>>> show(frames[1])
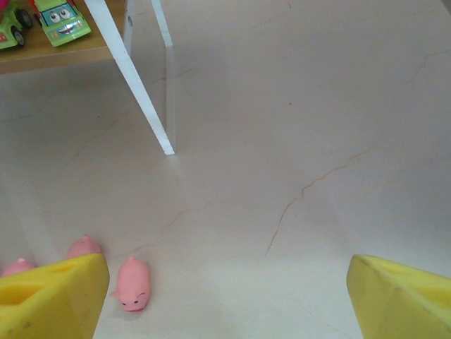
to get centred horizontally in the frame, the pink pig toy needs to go right.
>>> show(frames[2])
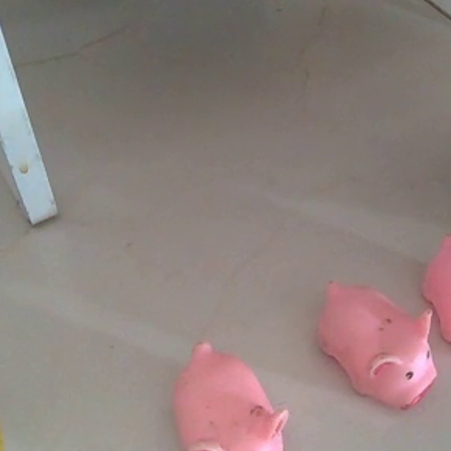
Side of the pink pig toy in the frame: right.
